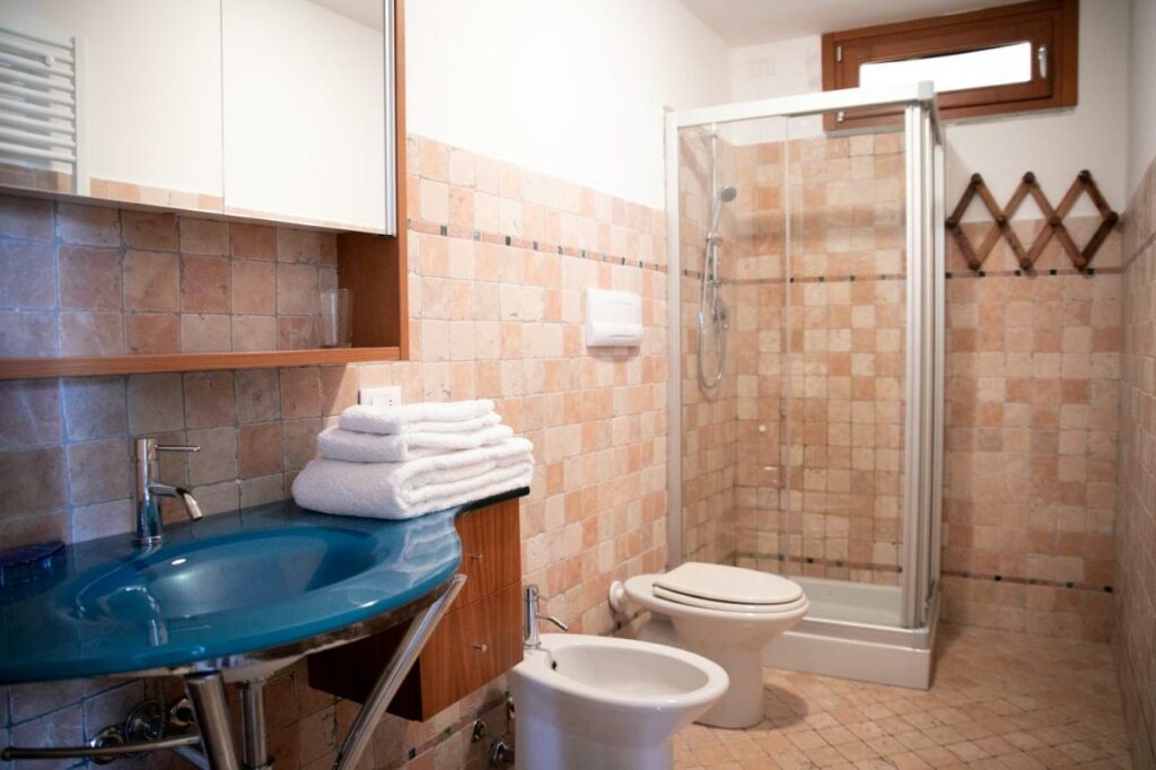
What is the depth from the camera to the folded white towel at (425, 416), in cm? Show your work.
Edge pixels: (337, 420), (494, 413)
Real size parallel to the image plane ≈ 27.7 cm
Size in the image = √((494 − 337)² + (420 − 413)²) = 157 px
Focal length ≈ 840 px
Distance from the camera = focal length × real size ÷ size in the image = 840 × 27.7 ÷ 157 = 148.2 cm
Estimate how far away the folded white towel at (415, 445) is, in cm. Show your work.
Edge pixels: (316, 440), (512, 438)
Real size parallel to the image plane ≈ 33.6 cm
Size in the image = √((512 − 316)² + (440 − 438)²) = 196 px
Distance from the camera = focal length × real size ÷ size in the image = 840 × 33.6 ÷ 196 = 144.0 cm
